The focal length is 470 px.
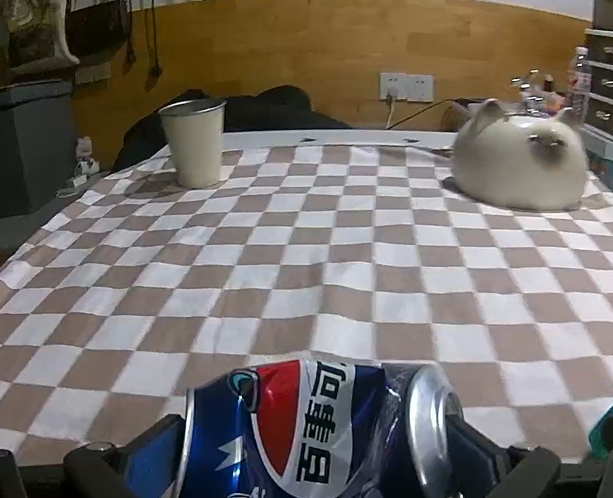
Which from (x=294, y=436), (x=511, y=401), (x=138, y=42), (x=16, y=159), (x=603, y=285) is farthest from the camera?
(x=138, y=42)

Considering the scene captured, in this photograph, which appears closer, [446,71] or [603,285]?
[603,285]

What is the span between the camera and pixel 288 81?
56.53 inches

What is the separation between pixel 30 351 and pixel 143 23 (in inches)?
54.45

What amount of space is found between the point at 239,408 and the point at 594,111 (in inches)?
51.79

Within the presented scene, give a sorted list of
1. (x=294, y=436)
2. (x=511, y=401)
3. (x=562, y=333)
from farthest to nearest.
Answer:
(x=562, y=333)
(x=511, y=401)
(x=294, y=436)

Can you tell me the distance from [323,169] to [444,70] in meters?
1.00

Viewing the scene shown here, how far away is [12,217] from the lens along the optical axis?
3.948ft

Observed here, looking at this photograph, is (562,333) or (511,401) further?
(562,333)

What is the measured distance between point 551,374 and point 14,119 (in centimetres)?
137.2

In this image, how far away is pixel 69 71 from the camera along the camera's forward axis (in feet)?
4.51

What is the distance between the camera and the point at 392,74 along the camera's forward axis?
1412 millimetres

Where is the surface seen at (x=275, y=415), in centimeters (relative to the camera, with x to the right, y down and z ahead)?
(-0.9, 4.8, 13.1)

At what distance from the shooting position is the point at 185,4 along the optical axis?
4.385 ft

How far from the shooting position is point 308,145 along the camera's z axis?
2.183 feet

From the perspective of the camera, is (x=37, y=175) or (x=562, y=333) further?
(x=37, y=175)

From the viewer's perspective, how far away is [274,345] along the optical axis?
0.29m

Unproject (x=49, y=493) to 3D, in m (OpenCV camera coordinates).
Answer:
(-0.055, 0.049, 0.079)

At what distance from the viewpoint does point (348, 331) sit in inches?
11.82

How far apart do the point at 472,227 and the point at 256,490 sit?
391 millimetres

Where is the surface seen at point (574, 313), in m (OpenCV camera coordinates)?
(0.200, 0.043, 0.311)

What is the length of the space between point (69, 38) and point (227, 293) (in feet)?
4.59

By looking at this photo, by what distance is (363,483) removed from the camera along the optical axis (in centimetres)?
11.2
